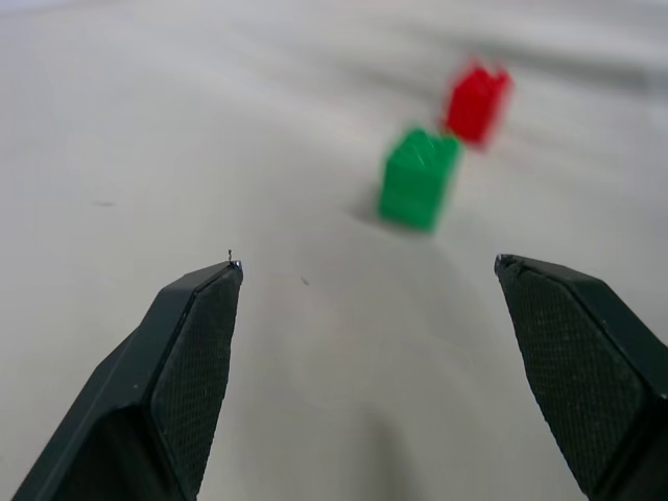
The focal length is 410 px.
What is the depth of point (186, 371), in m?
0.066
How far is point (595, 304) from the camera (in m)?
0.069
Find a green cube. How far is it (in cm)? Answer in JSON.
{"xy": [421, 164], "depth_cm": 19.4}
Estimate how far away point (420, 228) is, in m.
0.215
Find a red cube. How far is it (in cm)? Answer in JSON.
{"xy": [481, 89], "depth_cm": 25.0}
